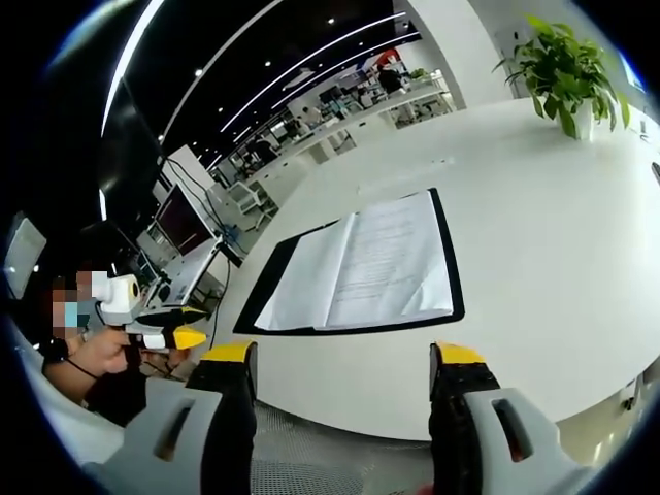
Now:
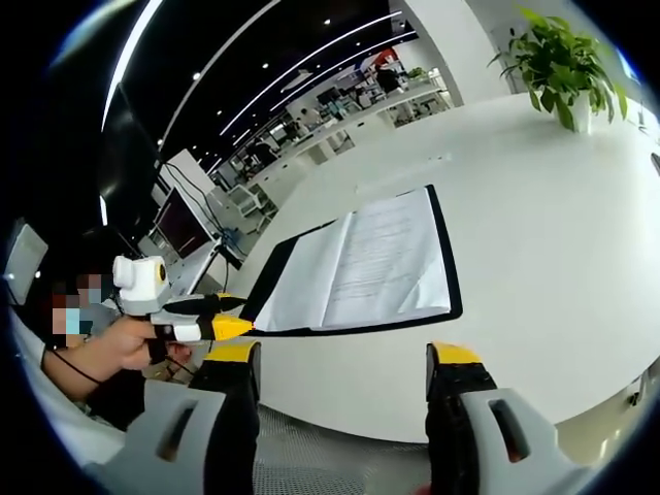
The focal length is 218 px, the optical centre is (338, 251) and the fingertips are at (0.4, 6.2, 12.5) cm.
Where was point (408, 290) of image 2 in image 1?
[412, 292]
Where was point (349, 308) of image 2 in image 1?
[352, 309]
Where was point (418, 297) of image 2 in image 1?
[422, 299]
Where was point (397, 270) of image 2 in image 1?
[400, 272]
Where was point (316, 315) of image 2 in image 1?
[319, 314]
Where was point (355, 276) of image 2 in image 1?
[358, 277]
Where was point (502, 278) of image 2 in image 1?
[503, 282]
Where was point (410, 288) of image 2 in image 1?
[414, 290]
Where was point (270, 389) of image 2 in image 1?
[271, 387]
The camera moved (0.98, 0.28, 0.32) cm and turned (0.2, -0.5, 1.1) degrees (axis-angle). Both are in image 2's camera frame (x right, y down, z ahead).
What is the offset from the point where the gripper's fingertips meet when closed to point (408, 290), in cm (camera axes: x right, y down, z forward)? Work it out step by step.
Match in image 1: (412, 292)
Lens distortion: small
Without the rotation = (412, 292) rotated by (-0.2, 0.5, -1.1) degrees = (415, 291)
Parallax in x = 415 - 408 = 7 px, too small to triangulate
Depth ≈ 27.3 cm
Right of the camera ≈ 9.2 cm
Down from the camera ≈ 5.0 cm
Offset = (right, down, depth) - fingertips = (9.2, 5.0, 27.3) - (0.4, 6.2, 12.5) = (8.8, -1.2, 14.8) cm
Between the fingers? no
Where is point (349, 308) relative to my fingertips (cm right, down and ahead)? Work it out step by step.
Match in image 1: (352, 309)
Lens distortion: small
Without the rotation = (352, 309) rotated by (-0.2, 0.5, -1.1) degrees = (355, 310)
Parallax in x = 355 - 349 = 6 px, too small to triangulate
Depth ≈ 31.2 cm
Right of the camera ≈ 1.5 cm
Down from the camera ≈ 8.3 cm
Offset = (right, down, depth) - fingertips = (1.5, 8.3, 31.2) - (0.4, 6.2, 12.5) = (1.1, 2.1, 18.7) cm
Between the fingers? no
